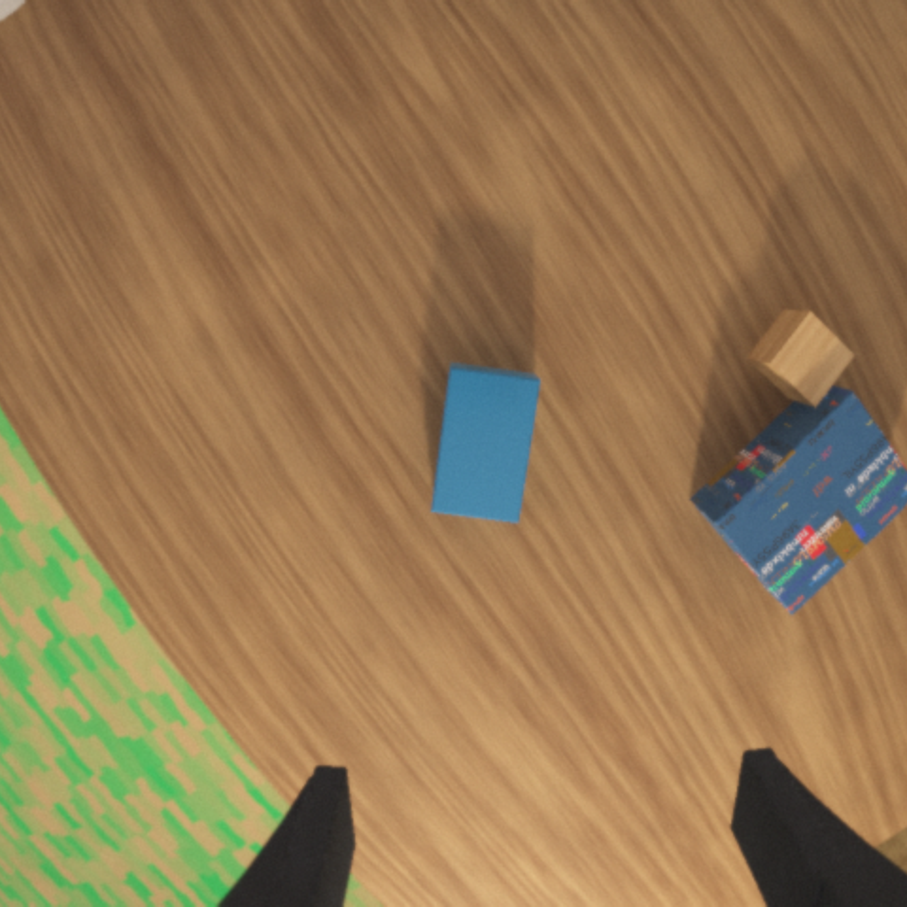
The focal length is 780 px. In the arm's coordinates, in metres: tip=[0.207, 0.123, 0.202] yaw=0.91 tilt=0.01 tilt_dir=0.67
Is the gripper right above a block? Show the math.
Block: at (484, 443)
Where the gripper would land: (491, 455)
Gap right in the image: about -0.004 m
Gap up in the image: about 0.006 m
Image right, in the arm's axes = (cos(yaw), sin(yaw)) = (cos(0.91), sin(0.91)) = (0.614, 0.790)
Image up, in the arm's axes = (-sin(yaw), cos(yaw)) = (-0.790, 0.614)
Move = gap right * image right + gap up * image up = -0.004 * (0.614, 0.790) + 0.006 * (-0.790, 0.614) = (-0.007, 0.001) m
Target = tip + move = (0.207, 0.123) + (-0.007, 0.001) = (0.200, 0.124) m
Distance to move = sqrt((-0.007)^2 + 0.001^2) = 0.007 m
Lined up (within 0.02 m)? 0.007 < 0.02, so yes
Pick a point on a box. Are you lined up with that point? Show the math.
Box: at (807, 496)
Where the gripper would land: (491, 455)
Gap right in the image: about 0.152 m
Gap up in the image: about -0.019 m
Image right, in the arm's axes = (cos(yaw), sin(yaw)) = (cos(0.91), sin(0.91)) = (0.614, 0.790)
Image up, in the arm's axes = (-sin(yaw), cos(yaw)) = (-0.790, 0.614)
Move = gap right * image right + gap up * image up = 0.152 * (0.614, 0.790) + (-0.019) * (-0.790, 0.614) = (0.108, 0.108) m
Target = tip + move = (0.207, 0.123) + (0.108, 0.108) = (0.315, 0.231) m
Distance to move = sqrt(0.108^2 + 0.108^2) = 0.153 m
Lined up (within 0.02 m)? 0.153 >= 0.02, so no
